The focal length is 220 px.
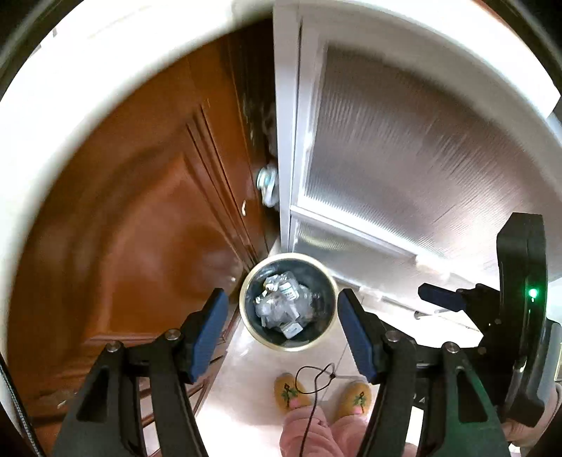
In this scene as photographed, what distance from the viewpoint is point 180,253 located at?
0.206 meters

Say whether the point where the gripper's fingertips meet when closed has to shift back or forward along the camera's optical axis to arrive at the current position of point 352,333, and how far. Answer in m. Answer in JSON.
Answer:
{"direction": "back", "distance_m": 0.044}

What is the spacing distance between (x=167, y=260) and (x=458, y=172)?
1.036ft

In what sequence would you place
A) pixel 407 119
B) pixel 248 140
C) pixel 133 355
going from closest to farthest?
pixel 133 355
pixel 407 119
pixel 248 140

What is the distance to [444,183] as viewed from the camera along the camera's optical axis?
0.645 ft

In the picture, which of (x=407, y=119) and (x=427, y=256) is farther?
(x=427, y=256)

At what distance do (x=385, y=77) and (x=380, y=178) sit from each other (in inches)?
5.70

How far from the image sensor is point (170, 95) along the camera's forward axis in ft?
0.328

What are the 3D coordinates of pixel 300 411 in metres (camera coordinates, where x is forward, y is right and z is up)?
(0.500, 0.061, -0.520)

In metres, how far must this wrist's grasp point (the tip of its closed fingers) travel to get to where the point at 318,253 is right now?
0.385

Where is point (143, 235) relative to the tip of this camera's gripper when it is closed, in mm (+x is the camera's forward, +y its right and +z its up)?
(8, -102, 37)

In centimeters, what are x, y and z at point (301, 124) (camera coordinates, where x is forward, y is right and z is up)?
(21.7, 2.4, 12.6)

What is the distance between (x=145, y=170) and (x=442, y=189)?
29.9 cm

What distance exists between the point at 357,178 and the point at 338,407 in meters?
0.745

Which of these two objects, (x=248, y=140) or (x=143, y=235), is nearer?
(x=143, y=235)

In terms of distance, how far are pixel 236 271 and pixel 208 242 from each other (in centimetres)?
17.7

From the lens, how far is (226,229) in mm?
300

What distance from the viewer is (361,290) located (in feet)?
2.029

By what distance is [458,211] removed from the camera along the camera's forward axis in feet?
0.713

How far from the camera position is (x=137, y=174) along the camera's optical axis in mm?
110

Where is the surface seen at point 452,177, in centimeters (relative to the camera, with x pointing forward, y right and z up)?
(18.1, 19.5, 6.9)

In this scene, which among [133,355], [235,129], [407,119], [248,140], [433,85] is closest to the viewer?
[133,355]

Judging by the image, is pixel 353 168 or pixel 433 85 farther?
pixel 353 168

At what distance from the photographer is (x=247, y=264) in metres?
0.470

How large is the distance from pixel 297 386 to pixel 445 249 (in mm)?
609

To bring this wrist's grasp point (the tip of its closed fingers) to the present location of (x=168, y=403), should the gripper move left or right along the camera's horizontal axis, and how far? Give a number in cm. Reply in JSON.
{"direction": "left", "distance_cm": 3.1}

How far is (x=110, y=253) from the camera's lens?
109 millimetres
